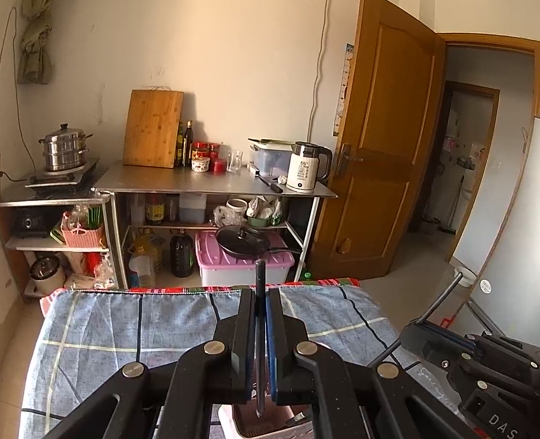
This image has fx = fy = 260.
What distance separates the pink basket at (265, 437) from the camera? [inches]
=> Somewhere near 8.8 inches.
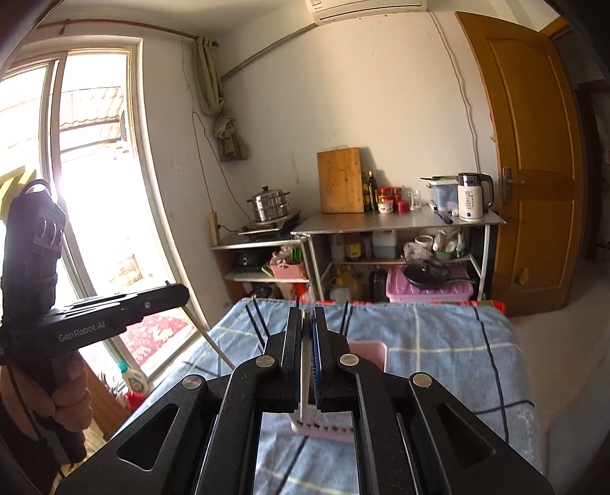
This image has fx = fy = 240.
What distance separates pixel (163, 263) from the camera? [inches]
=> Somewhere near 54.9 inches.
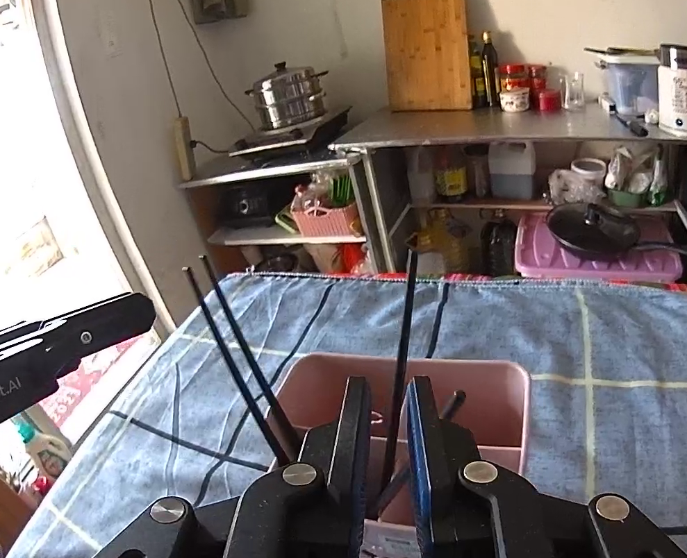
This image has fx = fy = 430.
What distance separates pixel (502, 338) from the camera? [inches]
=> Somewhere near 17.2 inches.
